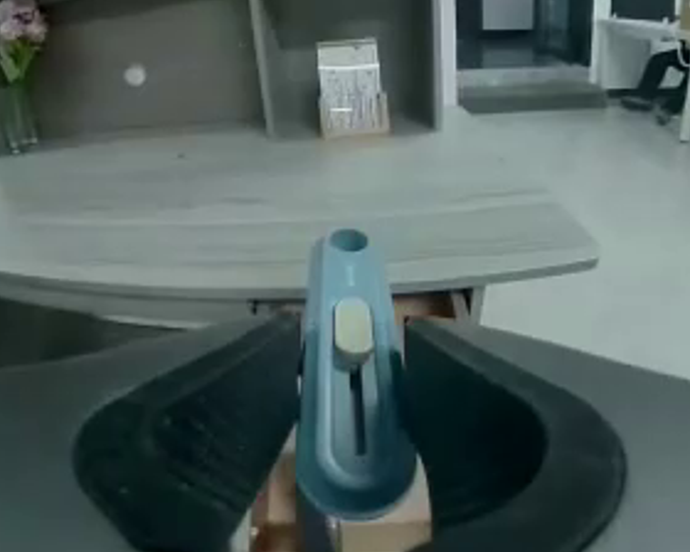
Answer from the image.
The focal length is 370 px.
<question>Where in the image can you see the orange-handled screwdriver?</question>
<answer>Not in view</answer>
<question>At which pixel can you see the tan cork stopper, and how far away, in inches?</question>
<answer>No tan cork stopper in this image</answer>
